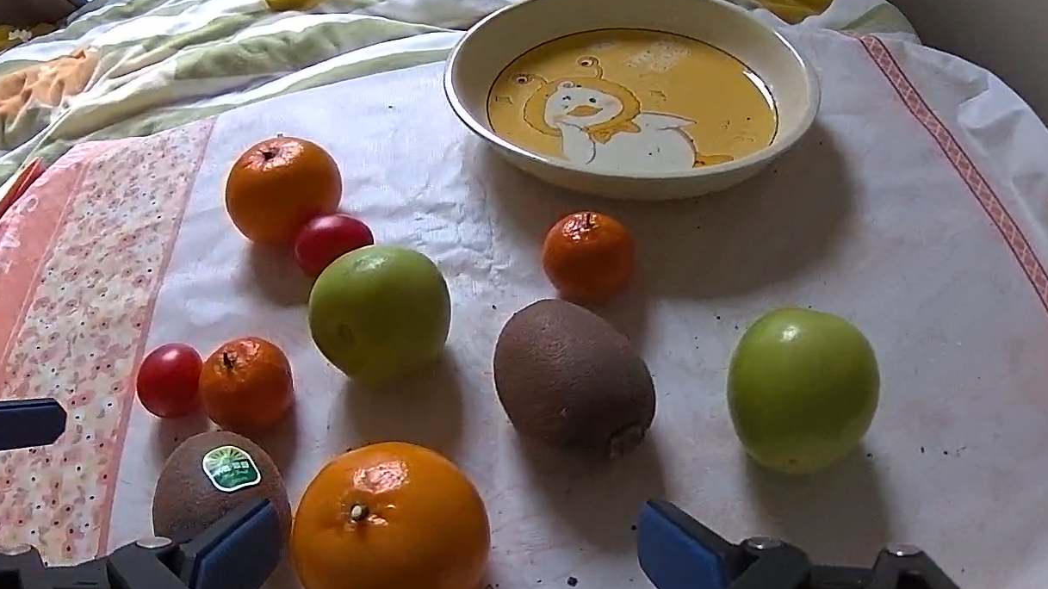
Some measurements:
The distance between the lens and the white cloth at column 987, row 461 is 7.2 in.
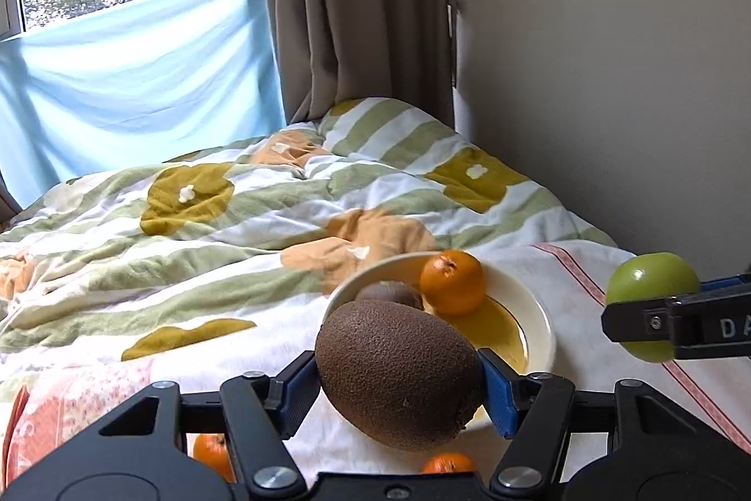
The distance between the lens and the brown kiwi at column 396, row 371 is 4.7 in.
